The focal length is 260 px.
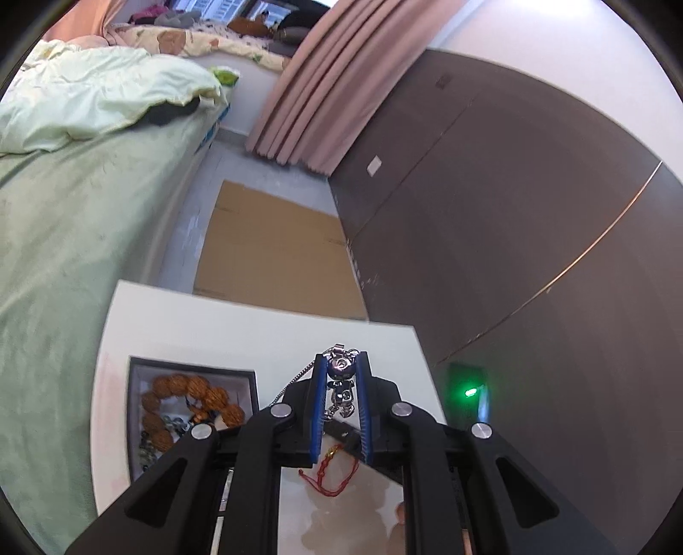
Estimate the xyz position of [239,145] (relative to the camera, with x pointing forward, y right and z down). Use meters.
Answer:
(1.373, -0.637, -0.924)

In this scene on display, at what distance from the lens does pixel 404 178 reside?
1066 millimetres

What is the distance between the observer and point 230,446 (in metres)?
0.06

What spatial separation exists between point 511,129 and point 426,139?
0.42 metres

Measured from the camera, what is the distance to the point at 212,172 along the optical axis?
1131mm

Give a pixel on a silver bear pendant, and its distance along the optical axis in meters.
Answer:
(341, 384), 0.113 meters

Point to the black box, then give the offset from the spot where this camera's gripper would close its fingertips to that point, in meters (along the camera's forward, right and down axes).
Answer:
[136, 410], offset (0.010, -0.157, 0.055)

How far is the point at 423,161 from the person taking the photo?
3.208 feet

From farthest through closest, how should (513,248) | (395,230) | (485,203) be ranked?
1. (395,230)
2. (485,203)
3. (513,248)

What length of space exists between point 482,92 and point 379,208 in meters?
0.74

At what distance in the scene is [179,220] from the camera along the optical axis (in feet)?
2.80

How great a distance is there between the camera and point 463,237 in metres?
0.78

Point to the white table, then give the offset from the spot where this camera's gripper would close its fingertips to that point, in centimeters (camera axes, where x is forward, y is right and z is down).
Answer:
[256,337], offset (15.2, -9.5, 1.6)

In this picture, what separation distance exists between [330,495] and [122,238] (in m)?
0.40

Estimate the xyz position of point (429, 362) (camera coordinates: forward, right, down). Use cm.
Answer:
(80.5, 28.9, 22.9)

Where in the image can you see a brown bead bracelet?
(188, 401)

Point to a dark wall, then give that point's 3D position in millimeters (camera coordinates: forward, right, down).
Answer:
(512,213), at (630, 505, -233)

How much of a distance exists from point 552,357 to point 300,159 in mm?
1783

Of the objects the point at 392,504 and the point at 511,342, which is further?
the point at 511,342

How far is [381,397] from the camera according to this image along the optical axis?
8.7 centimetres

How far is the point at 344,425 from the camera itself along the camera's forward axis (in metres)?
0.22

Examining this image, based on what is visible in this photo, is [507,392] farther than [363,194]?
No
